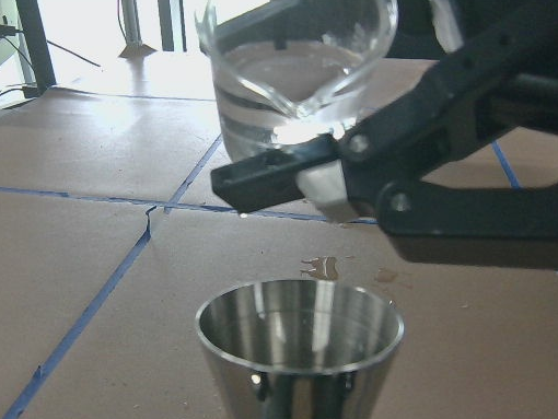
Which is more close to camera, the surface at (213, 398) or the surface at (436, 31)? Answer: The surface at (436, 31)
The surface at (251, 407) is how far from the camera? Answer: 16 centimeters
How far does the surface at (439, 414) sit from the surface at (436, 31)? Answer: 27 centimeters
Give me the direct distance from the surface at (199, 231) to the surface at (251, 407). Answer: 38 centimeters
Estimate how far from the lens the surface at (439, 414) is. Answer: 33 centimeters
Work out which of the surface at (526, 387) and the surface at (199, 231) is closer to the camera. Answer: The surface at (526, 387)
